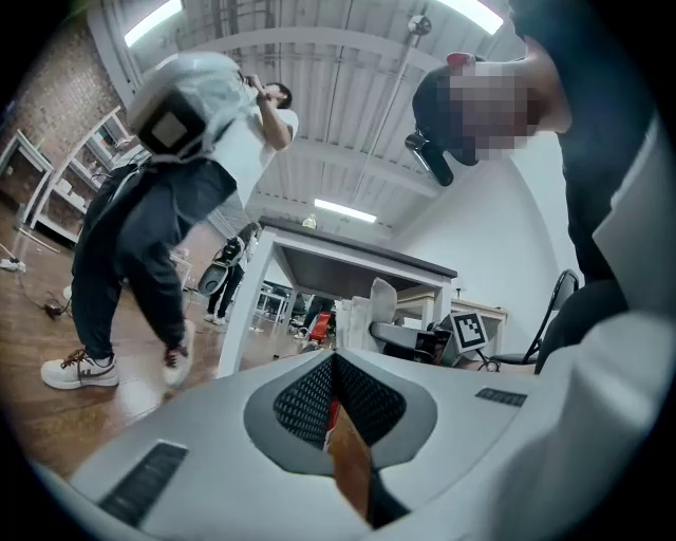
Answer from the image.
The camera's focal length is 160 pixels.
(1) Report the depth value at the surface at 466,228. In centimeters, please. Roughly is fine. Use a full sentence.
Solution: Looking through the camera, the surface at 466,228 is about 179cm away.
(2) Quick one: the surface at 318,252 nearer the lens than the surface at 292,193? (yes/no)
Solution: Yes
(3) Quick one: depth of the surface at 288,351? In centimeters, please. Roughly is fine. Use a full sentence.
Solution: In camera coordinates, the surface at 288,351 has a depth of 174cm.
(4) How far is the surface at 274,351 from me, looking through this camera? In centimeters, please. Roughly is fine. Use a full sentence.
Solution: Looking through the camera, the surface at 274,351 is about 158cm away.
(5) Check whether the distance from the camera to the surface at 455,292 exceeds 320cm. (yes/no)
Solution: No
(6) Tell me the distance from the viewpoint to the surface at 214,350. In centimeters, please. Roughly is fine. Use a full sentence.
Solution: The camera is separated from the surface at 214,350 by 100cm.
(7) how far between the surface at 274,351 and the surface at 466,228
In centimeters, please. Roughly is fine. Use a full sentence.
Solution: The distance separating the surface at 274,351 and the surface at 466,228 is roughly 288cm.
